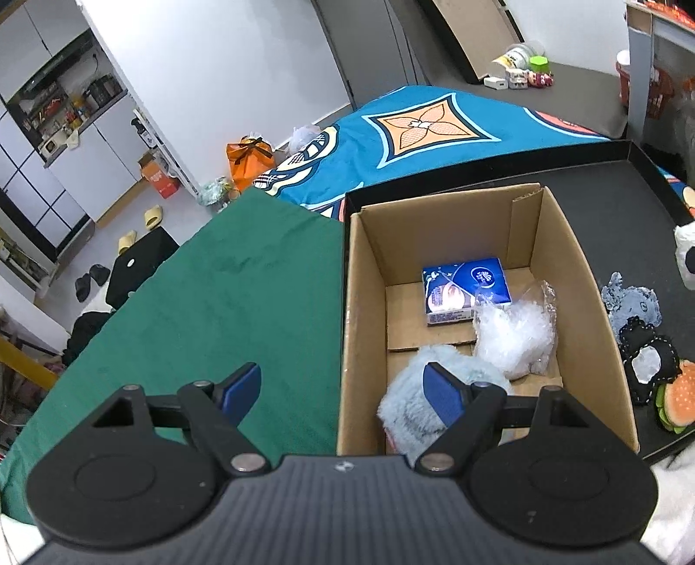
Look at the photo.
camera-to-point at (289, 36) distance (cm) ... 111.7
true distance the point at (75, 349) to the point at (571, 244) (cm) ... 130.9
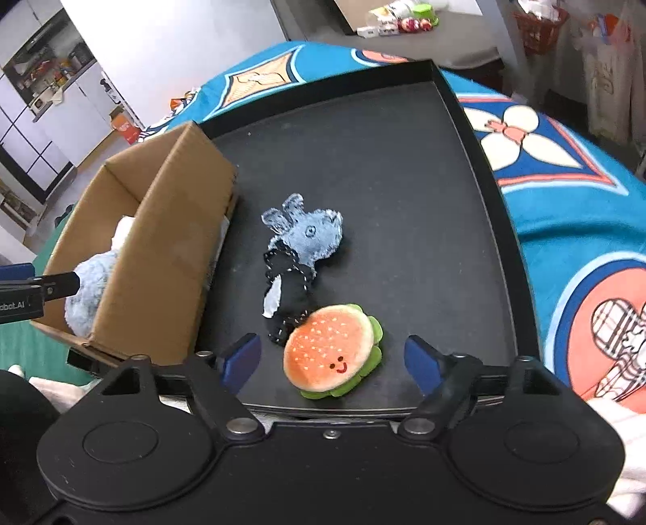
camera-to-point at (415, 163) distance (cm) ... 24.5
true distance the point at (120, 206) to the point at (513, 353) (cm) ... 39.8
